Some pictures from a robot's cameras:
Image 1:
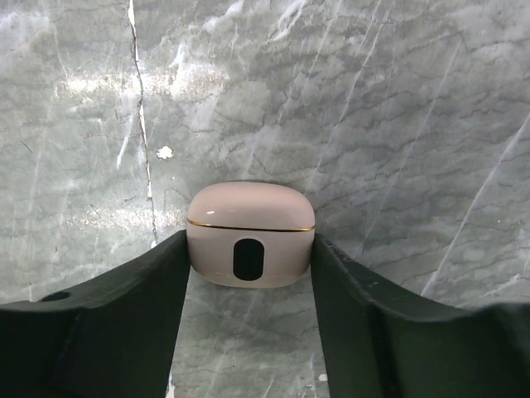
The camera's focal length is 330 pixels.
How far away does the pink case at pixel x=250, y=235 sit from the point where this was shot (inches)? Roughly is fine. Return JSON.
{"value_in": 5}
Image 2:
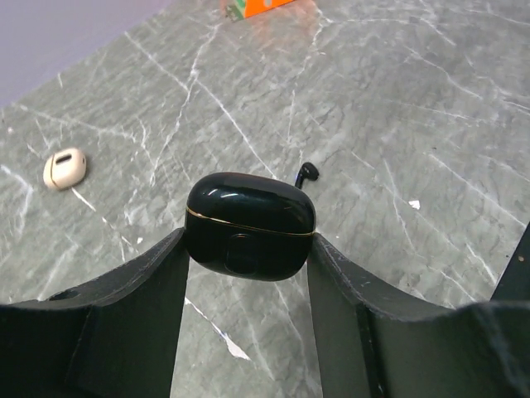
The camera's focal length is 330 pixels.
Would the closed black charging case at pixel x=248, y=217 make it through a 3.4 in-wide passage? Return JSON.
{"value": true}
